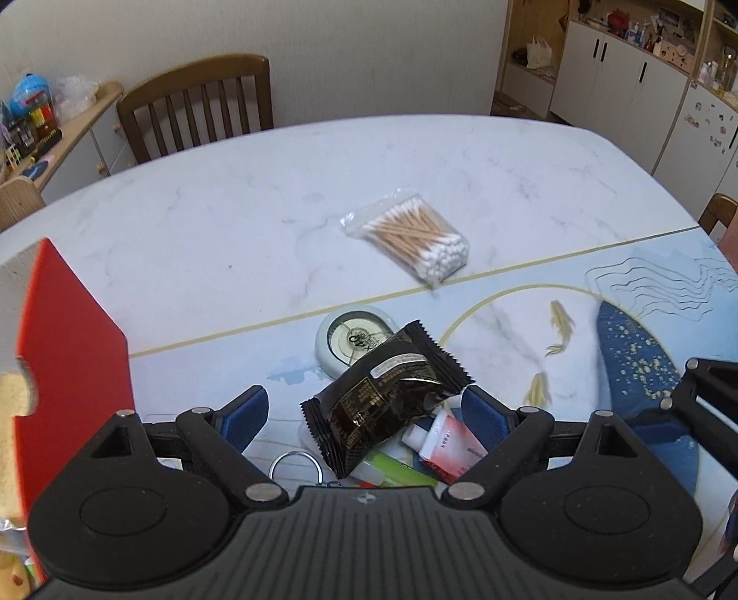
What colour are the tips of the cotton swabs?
White
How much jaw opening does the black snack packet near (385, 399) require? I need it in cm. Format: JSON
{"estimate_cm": 3.9}
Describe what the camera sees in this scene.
A black gripper reaches in from the bottom of the view over a table with a marble-patterned top, where several small items sit in a pile. A clear bag of cotton swabs lies farther back, and a red box stands at the left edge. Behind the table are a wooden chair and pale cabinets.
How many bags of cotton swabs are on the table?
One
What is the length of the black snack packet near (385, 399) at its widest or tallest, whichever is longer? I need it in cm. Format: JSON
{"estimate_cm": 7.7}
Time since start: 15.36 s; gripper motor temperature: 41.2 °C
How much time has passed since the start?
15.36 s have passed since the start.
